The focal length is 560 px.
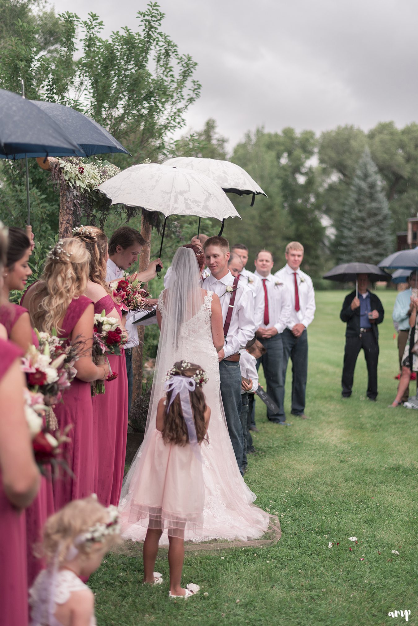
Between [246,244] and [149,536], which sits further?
[246,244]

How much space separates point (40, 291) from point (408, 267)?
7.17m

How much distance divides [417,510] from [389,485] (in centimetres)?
71

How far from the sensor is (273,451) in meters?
7.34

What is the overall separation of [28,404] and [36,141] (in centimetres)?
139

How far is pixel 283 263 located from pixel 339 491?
119 ft

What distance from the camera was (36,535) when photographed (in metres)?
2.75

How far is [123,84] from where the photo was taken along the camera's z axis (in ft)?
28.1

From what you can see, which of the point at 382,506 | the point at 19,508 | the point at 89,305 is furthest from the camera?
the point at 382,506

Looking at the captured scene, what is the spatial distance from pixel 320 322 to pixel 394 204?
37504 millimetres

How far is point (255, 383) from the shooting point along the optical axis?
22.2 ft

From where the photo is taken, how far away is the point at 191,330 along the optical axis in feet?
16.5

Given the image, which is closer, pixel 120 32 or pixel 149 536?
pixel 149 536

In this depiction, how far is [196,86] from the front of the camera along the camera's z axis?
899cm

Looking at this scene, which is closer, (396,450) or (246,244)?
(396,450)

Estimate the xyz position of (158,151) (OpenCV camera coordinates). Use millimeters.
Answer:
(-815, -2638, 9086)

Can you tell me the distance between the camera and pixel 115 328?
13.5 feet

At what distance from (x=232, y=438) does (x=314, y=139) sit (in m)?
61.4

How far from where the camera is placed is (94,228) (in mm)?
4430

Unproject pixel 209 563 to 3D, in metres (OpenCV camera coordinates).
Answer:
(0.00, 1.96, 4.35)

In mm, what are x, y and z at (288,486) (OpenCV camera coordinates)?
(870, 1897, 6078)

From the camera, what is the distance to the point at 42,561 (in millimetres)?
2738

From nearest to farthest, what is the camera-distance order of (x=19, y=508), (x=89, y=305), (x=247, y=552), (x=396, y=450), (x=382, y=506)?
(x=19, y=508) → (x=89, y=305) → (x=247, y=552) → (x=382, y=506) → (x=396, y=450)
